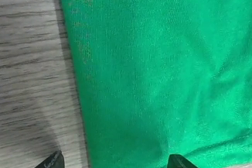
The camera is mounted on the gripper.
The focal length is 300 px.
What is the separation between the fingertips and the green t-shirt at (185, 36)? Around 67 millimetres
